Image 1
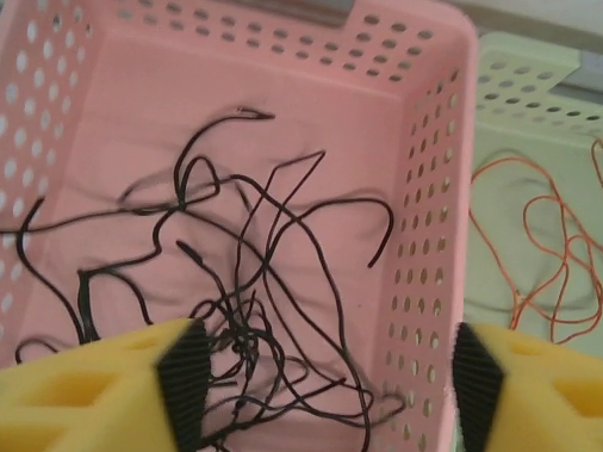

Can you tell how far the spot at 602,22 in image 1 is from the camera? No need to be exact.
26 cm
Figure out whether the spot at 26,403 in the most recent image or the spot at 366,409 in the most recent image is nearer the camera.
the spot at 26,403 in the most recent image
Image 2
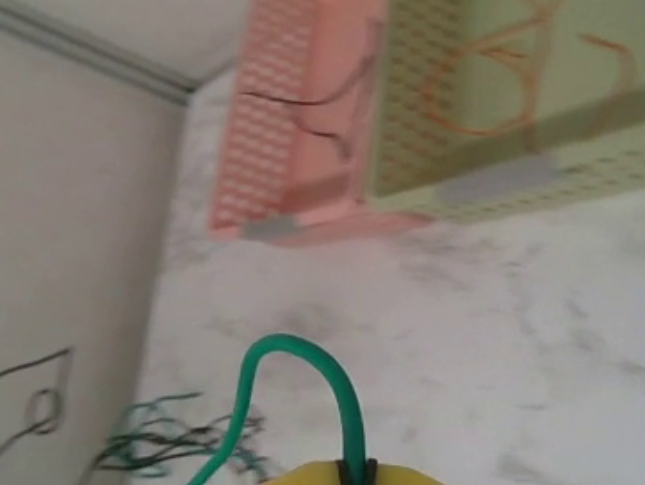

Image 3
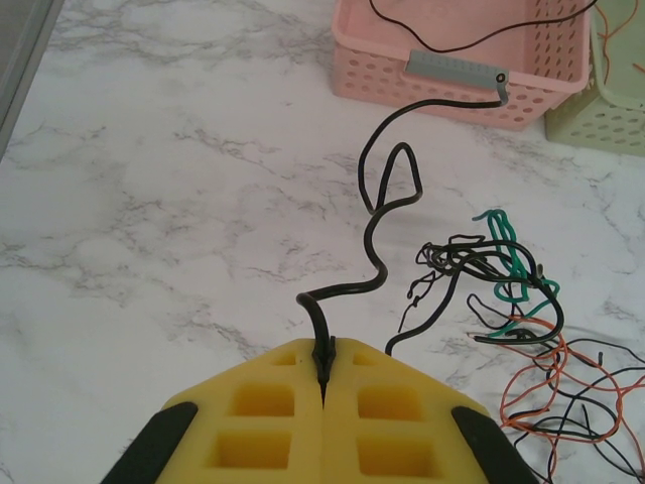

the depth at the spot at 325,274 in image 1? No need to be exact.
28 cm
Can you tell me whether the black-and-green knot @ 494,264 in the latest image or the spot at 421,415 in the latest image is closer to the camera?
the spot at 421,415 in the latest image
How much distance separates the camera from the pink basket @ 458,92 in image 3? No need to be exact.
34 cm
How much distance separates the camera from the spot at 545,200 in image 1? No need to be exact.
31 cm
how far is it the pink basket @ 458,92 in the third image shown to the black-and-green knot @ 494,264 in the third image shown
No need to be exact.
15 cm
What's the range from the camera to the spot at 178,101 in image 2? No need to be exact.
101 cm
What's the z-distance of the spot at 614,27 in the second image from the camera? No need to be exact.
43 cm
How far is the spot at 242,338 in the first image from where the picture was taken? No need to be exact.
26 cm
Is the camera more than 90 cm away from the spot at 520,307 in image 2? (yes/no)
no
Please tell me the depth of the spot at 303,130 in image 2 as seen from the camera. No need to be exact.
69 cm
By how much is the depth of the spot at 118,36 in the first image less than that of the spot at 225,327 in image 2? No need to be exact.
46 cm
